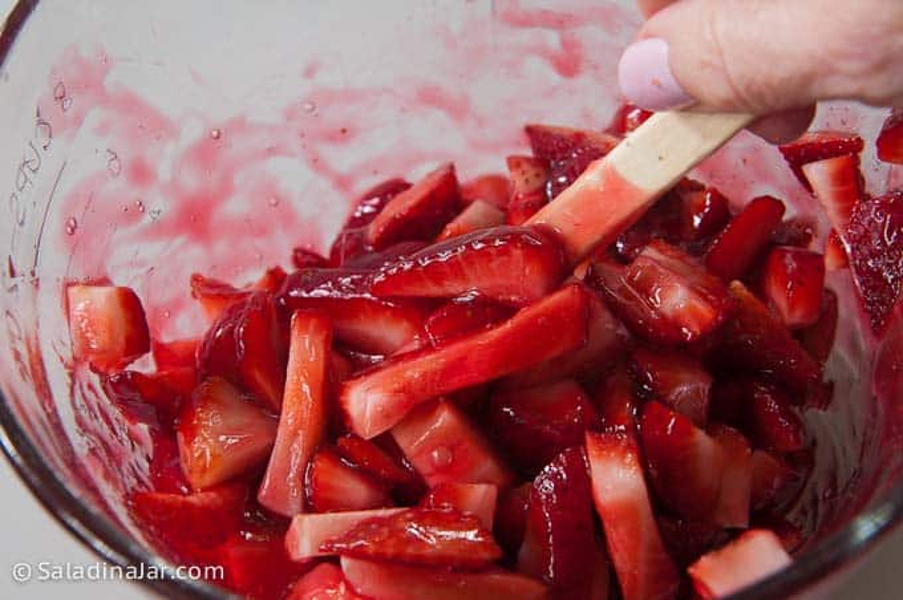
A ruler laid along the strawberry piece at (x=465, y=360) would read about 42 mm.
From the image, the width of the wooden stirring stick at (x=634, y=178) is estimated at 10 mm.
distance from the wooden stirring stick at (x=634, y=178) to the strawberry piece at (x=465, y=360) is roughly 40 mm
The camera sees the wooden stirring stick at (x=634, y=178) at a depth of 249 mm.
